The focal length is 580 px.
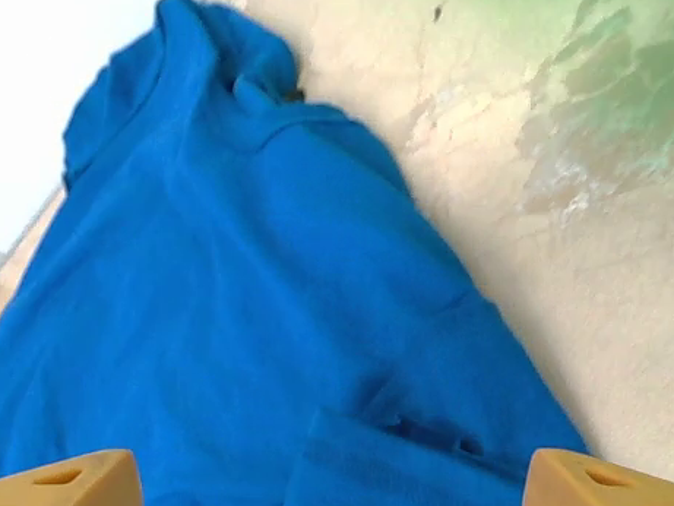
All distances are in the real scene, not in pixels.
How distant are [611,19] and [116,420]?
35.7cm

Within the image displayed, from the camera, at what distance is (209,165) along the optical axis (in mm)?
337

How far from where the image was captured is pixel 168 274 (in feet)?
1.28

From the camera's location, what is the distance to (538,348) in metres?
0.22

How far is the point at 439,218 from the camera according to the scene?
26.7 centimetres

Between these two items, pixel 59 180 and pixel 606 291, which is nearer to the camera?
pixel 606 291

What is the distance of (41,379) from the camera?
0.46m

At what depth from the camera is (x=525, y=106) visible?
0.26 m

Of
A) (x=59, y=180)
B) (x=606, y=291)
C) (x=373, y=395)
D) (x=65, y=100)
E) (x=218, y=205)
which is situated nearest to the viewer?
(x=606, y=291)

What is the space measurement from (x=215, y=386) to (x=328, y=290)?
0.302ft

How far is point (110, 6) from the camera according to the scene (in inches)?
23.41

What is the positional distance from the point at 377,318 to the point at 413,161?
0.286ft

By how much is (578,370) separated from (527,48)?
0.482ft

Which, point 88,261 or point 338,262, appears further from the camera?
point 88,261

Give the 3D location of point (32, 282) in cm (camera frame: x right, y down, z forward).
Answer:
(-27.4, 2.7, 51.2)

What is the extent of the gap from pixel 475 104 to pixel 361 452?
16.6 cm

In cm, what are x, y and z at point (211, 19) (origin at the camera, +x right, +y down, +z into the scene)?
(-9.9, -18.2, 45.3)

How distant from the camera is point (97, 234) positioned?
47.2 centimetres

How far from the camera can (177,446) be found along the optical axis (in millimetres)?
309

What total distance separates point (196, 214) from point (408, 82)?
5.78 inches

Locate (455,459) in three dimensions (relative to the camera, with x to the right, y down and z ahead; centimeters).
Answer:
(4.2, 7.3, 20.1)

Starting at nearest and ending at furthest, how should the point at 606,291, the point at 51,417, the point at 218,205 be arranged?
1. the point at 606,291
2. the point at 218,205
3. the point at 51,417

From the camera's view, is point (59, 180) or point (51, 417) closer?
point (51, 417)
